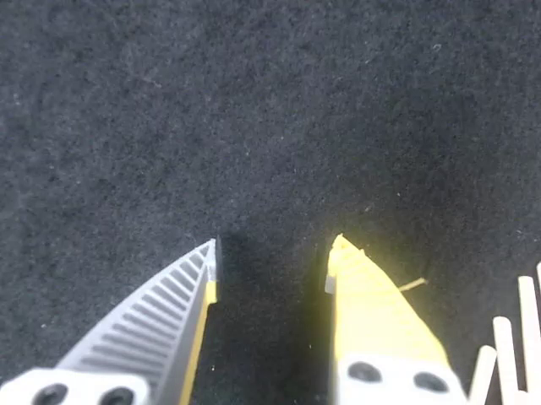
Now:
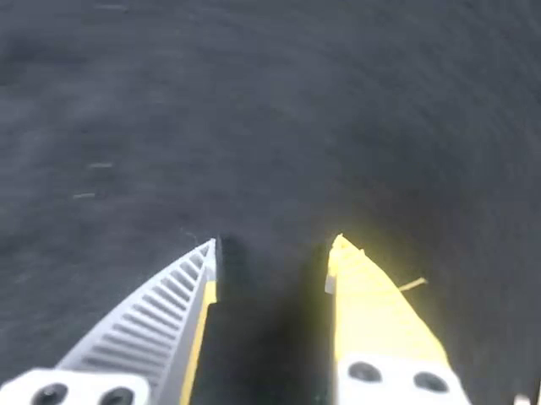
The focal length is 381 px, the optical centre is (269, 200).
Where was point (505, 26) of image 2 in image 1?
out of view
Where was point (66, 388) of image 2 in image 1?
on the gripper
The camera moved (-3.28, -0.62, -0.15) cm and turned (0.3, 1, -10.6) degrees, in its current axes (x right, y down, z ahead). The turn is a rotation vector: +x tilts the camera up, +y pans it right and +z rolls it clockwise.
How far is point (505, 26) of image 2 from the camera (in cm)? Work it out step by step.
Same point in image 1: out of view, so can't triangulate
Depth: about 14.7 cm
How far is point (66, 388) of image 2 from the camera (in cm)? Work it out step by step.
Same point in image 1: it moves with the camera, so can't triangulate
Depth: about 6.9 cm
